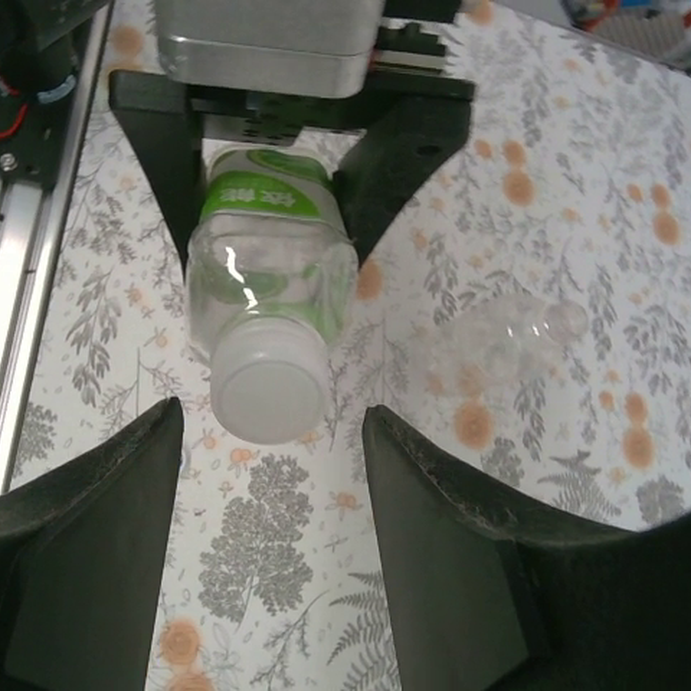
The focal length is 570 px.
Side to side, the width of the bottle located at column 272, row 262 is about 5.5 cm.
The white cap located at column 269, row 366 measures 3.0 cm across.
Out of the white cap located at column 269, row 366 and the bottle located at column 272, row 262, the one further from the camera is the bottle.
